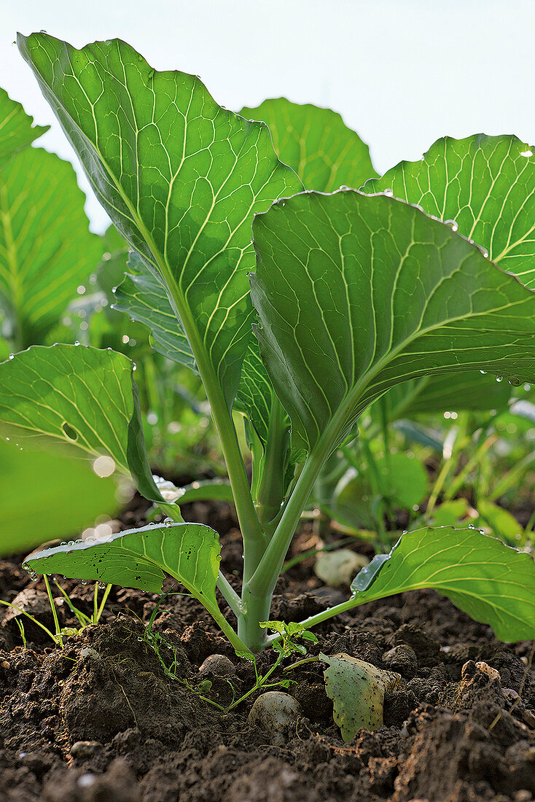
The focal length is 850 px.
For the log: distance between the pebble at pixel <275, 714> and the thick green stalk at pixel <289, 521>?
3.3 in

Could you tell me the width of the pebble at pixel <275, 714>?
0.8 in

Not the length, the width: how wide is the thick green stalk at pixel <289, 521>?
0.3 in

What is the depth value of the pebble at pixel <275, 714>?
14.2 in

